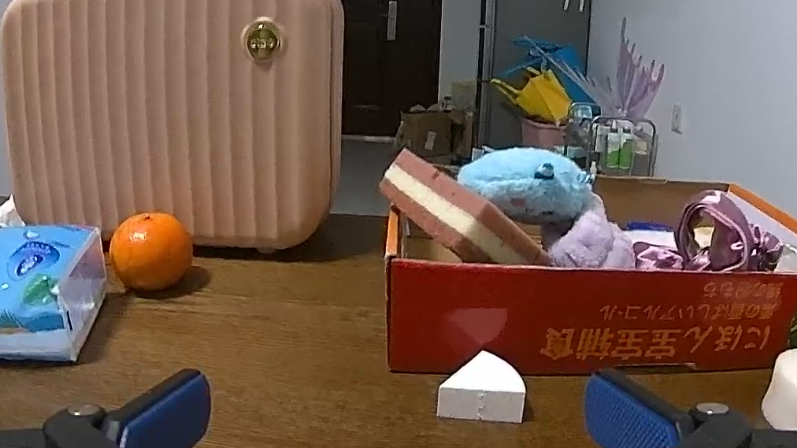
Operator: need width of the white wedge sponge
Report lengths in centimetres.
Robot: 4.3 centimetres
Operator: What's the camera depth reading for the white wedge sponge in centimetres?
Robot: 28.8 centimetres
